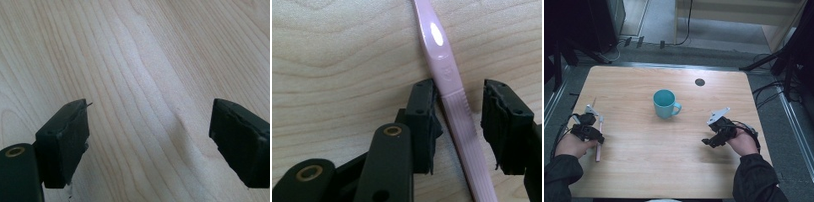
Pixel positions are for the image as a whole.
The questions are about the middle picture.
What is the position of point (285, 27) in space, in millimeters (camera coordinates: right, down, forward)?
(-51, -32, 99)

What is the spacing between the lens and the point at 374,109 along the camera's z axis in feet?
0.354

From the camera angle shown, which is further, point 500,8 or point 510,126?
point 500,8

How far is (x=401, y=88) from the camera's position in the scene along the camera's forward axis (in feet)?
0.346

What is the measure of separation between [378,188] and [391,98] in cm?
5.8

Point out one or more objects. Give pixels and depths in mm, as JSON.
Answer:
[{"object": "pink toothbrush", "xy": [452, 98], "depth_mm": 88}]

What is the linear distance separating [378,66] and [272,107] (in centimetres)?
5.2

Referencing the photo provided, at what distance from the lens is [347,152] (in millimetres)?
113

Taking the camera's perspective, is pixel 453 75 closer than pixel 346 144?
Yes

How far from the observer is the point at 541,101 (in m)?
0.107

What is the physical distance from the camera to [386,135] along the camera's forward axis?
2.70 inches

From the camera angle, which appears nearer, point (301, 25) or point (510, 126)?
point (510, 126)

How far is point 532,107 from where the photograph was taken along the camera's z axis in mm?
108

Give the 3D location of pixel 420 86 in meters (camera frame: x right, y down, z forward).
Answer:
(0.005, -0.006, 0.085)

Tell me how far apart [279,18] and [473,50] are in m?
0.086

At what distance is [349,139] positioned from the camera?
11.1cm

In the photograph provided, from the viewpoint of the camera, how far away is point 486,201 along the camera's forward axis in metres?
0.103

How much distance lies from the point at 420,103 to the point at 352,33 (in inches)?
1.95
